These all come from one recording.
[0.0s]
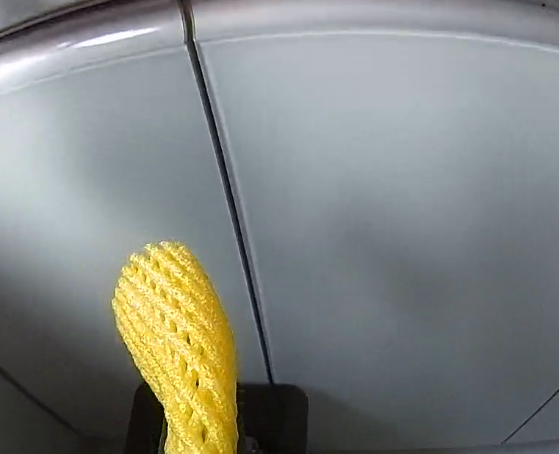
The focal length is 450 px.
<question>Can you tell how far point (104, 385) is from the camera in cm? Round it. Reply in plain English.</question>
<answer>The distance from the camera to point (104, 385) is 52 cm.</answer>
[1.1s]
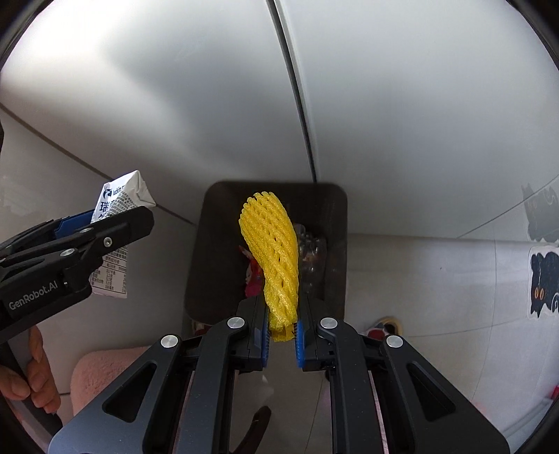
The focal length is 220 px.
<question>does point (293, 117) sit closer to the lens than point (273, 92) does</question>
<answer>No</answer>
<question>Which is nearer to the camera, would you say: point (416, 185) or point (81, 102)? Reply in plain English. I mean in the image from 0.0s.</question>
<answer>When point (416, 185) and point (81, 102) are compared by distance to the camera, the closer is point (81, 102).</answer>
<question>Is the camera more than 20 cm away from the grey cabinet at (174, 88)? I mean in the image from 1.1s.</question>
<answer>No</answer>
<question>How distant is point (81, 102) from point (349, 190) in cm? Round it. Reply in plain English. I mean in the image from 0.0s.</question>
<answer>The 3D distance between point (349, 190) and point (81, 102) comes to 17 cm.</answer>
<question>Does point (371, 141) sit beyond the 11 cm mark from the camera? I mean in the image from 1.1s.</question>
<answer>Yes</answer>
